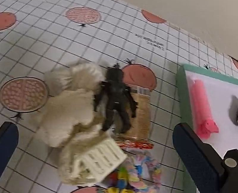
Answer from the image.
Q: Give the depth of the cream plush toy @ <65, 114> relative to the camera. Give it in centimeters. Digits only.
A: 18.2
Q: Which one is less deep in the scene, the tan packet @ <142, 114> or pixel <216, 6>?
A: tan packet @ <142, 114>
Q: Say the depth of pixel <189, 158>. Give it in centimeters. Digits only.
A: 9.6
Q: For this image, determine the depth of pixel <94, 6>. Give it in centimeters. Digits only.
A: 38.1
Q: What is the distance between the camera and pixel <186, 102> in centimeters? Digits only.
A: 29.0
Q: Estimate how far the cream plush toy @ <65, 114> lies from the tan packet @ <142, 114> in the physical scene. Give it in centimeters. Digits only.
A: 11.0
